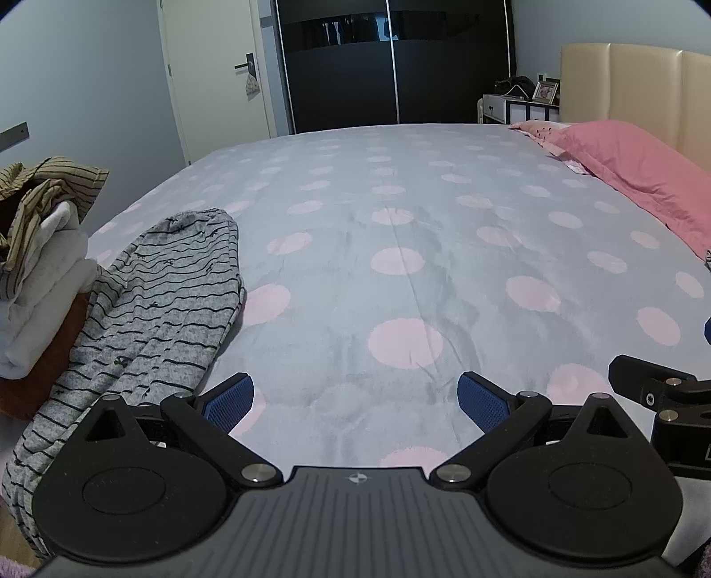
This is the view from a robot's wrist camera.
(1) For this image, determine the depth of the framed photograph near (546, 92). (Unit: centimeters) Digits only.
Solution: 141.0
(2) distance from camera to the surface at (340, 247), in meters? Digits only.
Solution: 0.496
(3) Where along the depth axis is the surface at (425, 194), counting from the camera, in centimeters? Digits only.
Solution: 64.5
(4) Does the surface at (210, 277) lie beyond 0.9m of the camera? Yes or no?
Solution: no
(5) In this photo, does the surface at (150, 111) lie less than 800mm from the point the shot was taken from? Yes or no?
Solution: no
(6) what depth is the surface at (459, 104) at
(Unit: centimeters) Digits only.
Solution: 200.4
